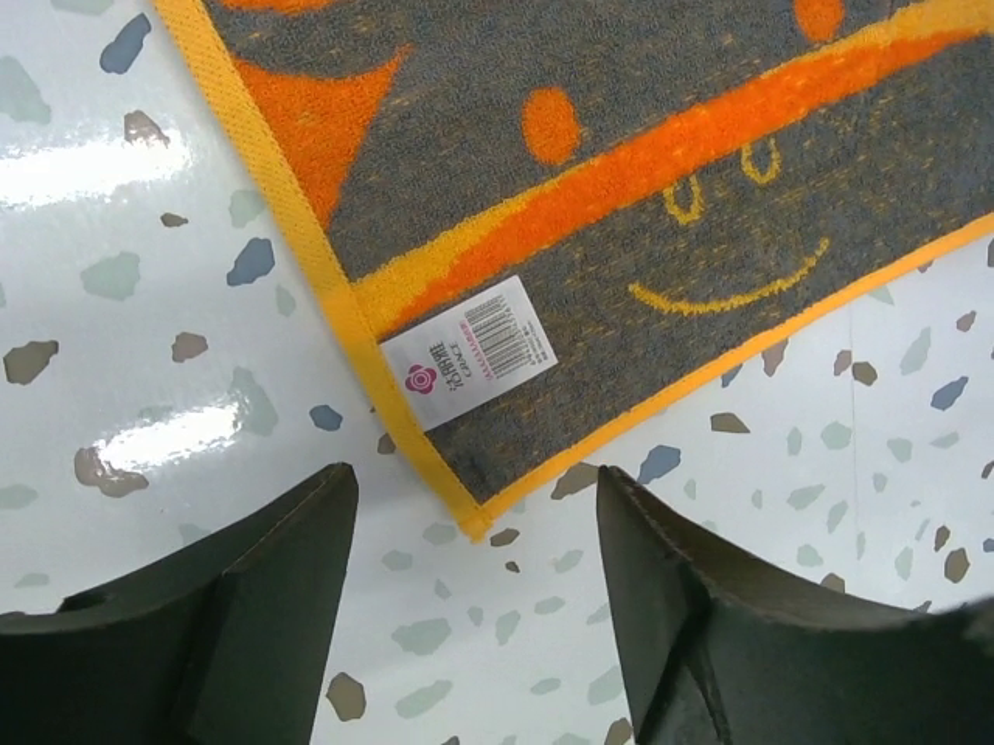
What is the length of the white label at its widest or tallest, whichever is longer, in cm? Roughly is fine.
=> 5 cm
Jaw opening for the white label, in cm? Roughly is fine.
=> 3 cm
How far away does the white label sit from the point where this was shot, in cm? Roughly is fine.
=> 19 cm
